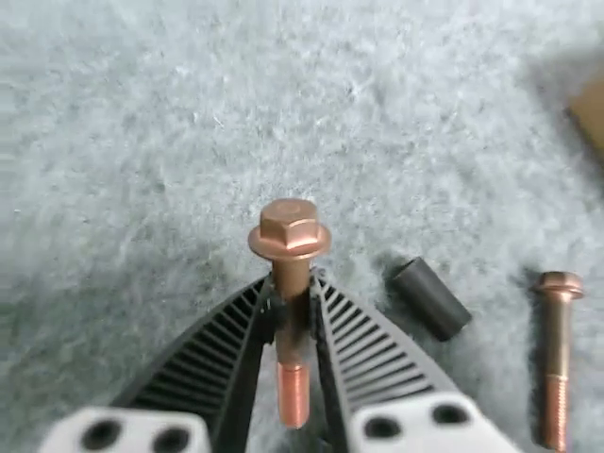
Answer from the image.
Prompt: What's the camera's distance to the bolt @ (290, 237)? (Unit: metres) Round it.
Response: 0.10 m

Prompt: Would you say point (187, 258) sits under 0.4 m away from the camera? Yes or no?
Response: yes

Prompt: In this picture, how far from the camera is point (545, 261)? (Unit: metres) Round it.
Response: 0.21 m

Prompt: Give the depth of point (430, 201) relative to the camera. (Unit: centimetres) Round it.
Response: 22 cm

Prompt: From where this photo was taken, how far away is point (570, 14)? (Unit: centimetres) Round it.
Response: 29 cm

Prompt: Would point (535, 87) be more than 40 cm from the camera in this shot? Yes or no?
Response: no

